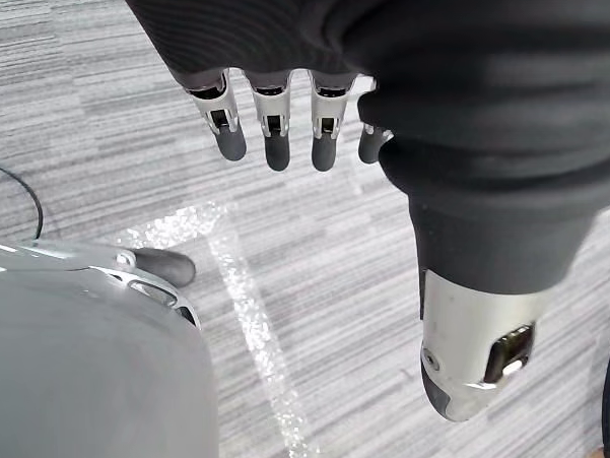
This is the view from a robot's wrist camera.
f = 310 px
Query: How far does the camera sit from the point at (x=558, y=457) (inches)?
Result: 29 in from the camera.
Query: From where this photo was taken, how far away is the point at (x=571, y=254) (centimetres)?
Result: Maybe 6 cm.
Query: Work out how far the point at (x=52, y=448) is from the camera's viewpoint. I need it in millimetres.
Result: Its depth is about 138 mm.
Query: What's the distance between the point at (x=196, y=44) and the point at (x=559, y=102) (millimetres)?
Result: About 83 mm.
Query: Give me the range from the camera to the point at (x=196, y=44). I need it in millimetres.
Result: Roughly 85 mm from the viewpoint.
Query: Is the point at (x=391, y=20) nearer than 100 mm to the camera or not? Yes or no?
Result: Yes
